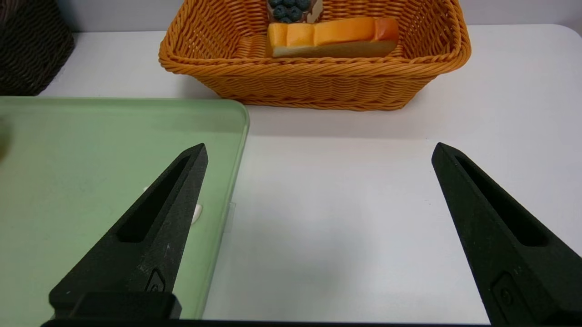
The image puts the tray seen at (113, 149) at a depth of 342mm.
The image puts point (146, 76) at a depth of 414mm.
The image puts point (530, 305) at a depth of 64mm.
The image puts point (400, 107) at a depth of 336mm.
The image puts point (178, 130) at a depth of 350mm.
The image puts point (228, 99) at a depth of 352mm.
The image puts point (270, 104) at a depth of 355mm.
